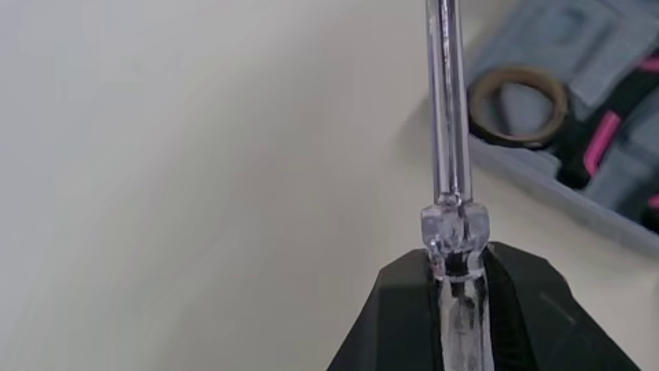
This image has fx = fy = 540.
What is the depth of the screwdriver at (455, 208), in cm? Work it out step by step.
Real size ≈ 1.1 cm
Endpoints: (423, 210), (485, 207)
Apparent size = √((485 − 423)² + (210 − 207)²) = 62 px
Distance from the camera = focal length × real size / apparent size = 540 × 1.1 / 62 = 9.6 cm
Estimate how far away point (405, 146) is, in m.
0.243
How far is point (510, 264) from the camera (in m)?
0.087
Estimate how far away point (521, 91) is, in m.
0.229
